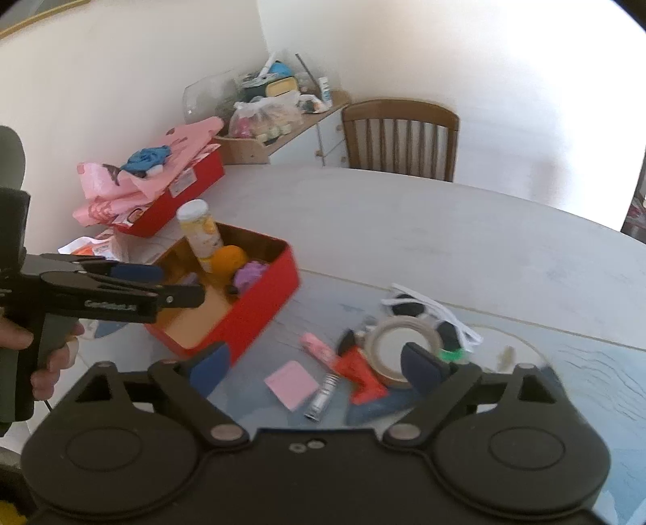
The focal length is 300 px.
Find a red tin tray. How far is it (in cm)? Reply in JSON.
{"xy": [263, 307], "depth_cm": 34.4}
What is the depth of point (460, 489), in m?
0.04
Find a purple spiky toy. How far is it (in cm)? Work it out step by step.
Location: (250, 273)
Endpoints: (235, 288), (260, 263)
Size in pixels = √((260 − 235)² + (288 − 263)²) = 35 px
Physical size ≈ 4.3 cm
Distance from the camera = focal length × physical size ÷ size in pixels = 300 × 4.3 ÷ 35 = 36.9 cm
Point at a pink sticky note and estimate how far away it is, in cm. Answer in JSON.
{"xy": [292, 384], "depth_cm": 29.2}
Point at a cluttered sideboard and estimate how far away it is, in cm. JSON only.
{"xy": [283, 121], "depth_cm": 78.1}
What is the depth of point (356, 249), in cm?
43.2
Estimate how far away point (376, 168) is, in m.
1.17
